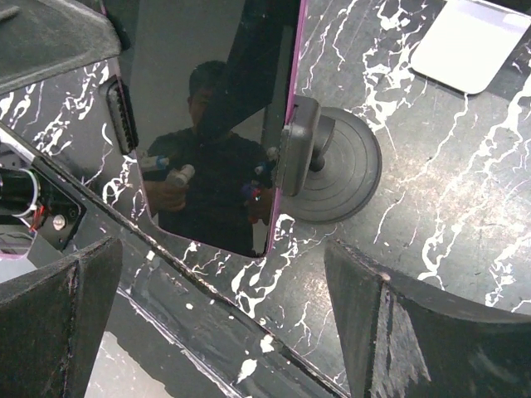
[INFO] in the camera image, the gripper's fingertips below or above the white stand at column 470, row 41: below
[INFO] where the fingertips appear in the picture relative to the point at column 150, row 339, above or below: above
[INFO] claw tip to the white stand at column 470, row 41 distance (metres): 0.297
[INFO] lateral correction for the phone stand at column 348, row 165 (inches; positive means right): 4.2
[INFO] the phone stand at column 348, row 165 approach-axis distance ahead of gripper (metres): 0.150
